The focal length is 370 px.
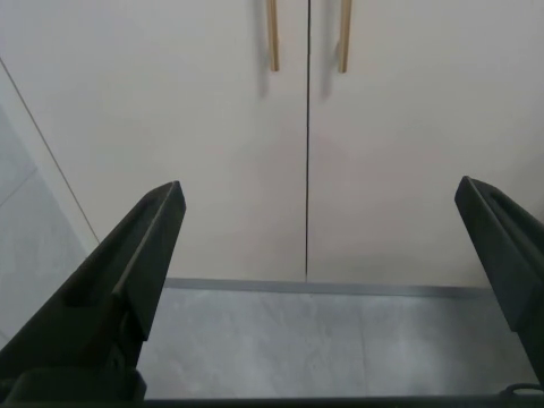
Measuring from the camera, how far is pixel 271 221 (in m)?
0.660

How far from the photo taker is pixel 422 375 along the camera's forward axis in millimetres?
733

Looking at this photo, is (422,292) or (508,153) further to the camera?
(422,292)

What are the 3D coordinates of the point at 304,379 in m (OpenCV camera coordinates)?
(0.068, 0.364, 0.753)

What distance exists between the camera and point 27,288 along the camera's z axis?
1.968 ft

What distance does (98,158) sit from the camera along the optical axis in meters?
0.585

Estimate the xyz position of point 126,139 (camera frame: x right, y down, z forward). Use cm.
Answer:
(-21.4, -9.5, 55.7)

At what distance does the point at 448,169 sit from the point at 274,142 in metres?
0.269

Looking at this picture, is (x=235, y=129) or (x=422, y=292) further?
(x=422, y=292)

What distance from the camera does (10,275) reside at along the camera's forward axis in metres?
0.566

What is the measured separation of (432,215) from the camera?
61.9 centimetres

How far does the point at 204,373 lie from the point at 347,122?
597mm

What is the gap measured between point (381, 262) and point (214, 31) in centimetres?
51.7

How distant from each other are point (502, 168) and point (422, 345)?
0.443 metres

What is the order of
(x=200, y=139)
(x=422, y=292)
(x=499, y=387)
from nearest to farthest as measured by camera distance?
(x=200, y=139) < (x=499, y=387) < (x=422, y=292)

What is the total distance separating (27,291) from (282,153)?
0.461 metres

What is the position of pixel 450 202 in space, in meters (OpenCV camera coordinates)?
(0.299, -0.003, 0.595)

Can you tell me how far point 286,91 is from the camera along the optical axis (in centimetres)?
48.3

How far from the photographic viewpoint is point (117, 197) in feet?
2.113

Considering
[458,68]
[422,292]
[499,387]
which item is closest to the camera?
[458,68]

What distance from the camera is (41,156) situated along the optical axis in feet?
1.937

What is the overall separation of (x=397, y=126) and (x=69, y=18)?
1.412ft

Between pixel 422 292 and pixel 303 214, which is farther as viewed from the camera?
pixel 422 292
